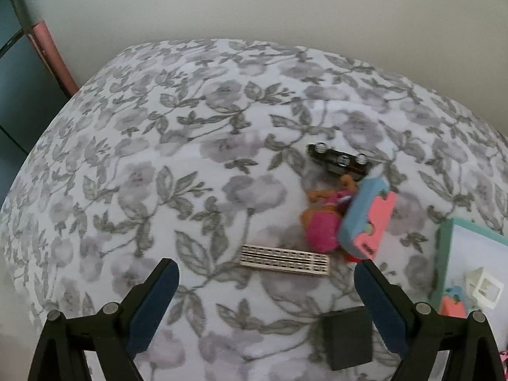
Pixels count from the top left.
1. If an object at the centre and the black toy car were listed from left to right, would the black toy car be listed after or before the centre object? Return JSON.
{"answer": "after"}
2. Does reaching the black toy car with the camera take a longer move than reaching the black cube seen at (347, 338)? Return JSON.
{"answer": "yes"}
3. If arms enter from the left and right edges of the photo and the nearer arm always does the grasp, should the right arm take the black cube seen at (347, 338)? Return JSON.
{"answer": "yes"}
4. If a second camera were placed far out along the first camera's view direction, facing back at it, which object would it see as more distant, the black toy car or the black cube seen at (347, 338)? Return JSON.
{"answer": "the black cube"}
